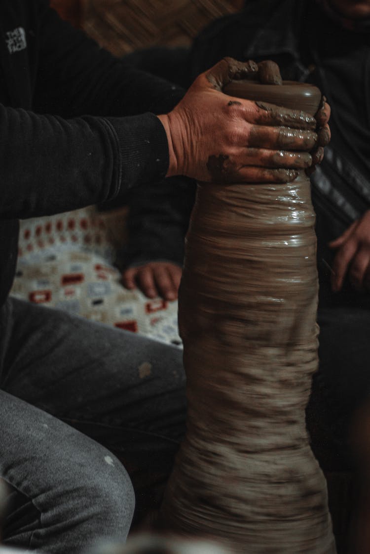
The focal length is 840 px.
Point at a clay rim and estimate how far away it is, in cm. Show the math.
Location: (277, 94)
Edge pixels: (224, 86), (320, 100)
Size in the image = √((320 - 224)² + (100 - 86)²) = 97 px
Actual size ≈ 11.5 cm
Depth = focal length · actual size / size in the image = 840 · 11.5 / 97 = 99.6 cm
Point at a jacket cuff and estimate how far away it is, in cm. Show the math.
Location: (140, 149)
Edge pixels: (139, 115), (141, 182)
Size in the image = √((141 - 139)² + (182 - 115)²) = 67 px
Actual size ≈ 8.0 cm
Depth = focal length · actual size / size in the image = 840 · 8.0 / 67 = 100.3 cm
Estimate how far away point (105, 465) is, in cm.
103.8
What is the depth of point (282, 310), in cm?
101.9
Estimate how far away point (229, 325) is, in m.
1.024
